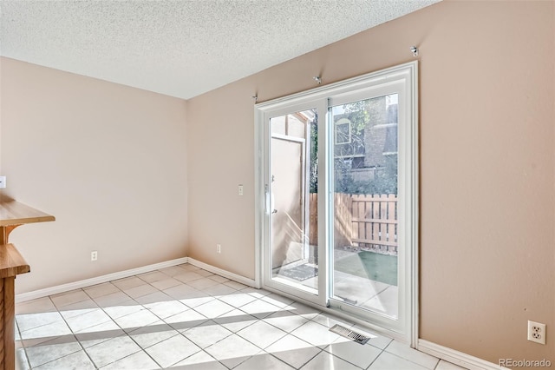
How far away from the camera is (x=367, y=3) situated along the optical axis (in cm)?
204

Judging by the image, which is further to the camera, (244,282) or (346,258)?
(244,282)

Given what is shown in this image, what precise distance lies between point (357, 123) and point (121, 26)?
7.01 ft

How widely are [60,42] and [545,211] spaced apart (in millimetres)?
3927

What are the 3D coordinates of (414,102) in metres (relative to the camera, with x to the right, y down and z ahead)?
(1.04, -0.62, 2.15)

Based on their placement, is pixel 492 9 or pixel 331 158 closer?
pixel 492 9

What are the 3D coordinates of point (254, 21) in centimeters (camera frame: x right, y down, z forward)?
(-18, -130, 226)

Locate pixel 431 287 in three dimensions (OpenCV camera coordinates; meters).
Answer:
(1.13, 0.75, 2.10)

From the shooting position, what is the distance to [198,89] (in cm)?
394

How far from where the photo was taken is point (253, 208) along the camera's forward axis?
135 inches

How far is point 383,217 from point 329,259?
2.28 ft

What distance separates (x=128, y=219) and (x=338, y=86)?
3128mm

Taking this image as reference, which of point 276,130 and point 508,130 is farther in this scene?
point 276,130

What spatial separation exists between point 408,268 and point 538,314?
75 centimetres

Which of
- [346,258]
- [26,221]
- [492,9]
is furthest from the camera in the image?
[346,258]

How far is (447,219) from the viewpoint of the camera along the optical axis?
79.8 inches

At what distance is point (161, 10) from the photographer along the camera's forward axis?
2.11 metres

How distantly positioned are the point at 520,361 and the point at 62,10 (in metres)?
3.90

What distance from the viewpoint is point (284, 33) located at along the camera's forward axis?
8.04 feet

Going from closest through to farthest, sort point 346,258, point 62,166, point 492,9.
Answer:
1. point 492,9
2. point 346,258
3. point 62,166

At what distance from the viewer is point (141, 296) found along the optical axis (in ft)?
10.3

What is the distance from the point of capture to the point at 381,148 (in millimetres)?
2424

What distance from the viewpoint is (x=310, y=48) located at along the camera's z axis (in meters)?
2.73
